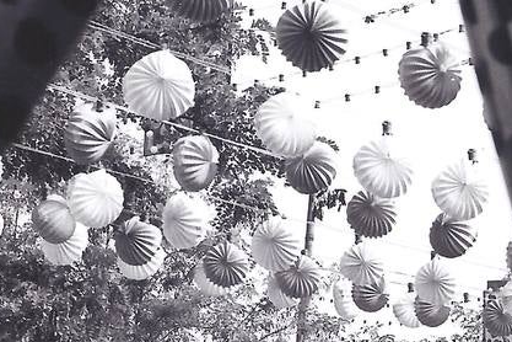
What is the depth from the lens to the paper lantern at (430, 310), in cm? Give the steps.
Opposite edges: (413, 306), (449, 316)
Real size parallel to the image plane ~ 27.0 cm
Apparent size = sqrt((449 - 413)**2 + (316 - 306)**2) = 37 px
Focal length ~ 1440 px
Depth = focal length * real size / apparent size = 1440 * 27.0 / 37 = 1050.8 cm
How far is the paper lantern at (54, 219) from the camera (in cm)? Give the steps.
Opposite edges: (44, 199), (65, 241)
Real size parallel to the image plane ~ 33.1 cm
Apparent size = sqrt((65 - 44)**2 + (241 - 199)**2) = 47 px
Depth = focal length * real size / apparent size = 1440 * 33.1 / 47 = 1014.1 cm
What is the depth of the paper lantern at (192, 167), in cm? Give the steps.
Opposite edges: (195, 135), (195, 192)
Real size parallel to the image plane ~ 35.9 cm
Apparent size = 192 - 135 = 57 px
Depth = focal length * real size / apparent size = 1440 * 35.9 / 57 = 906.9 cm
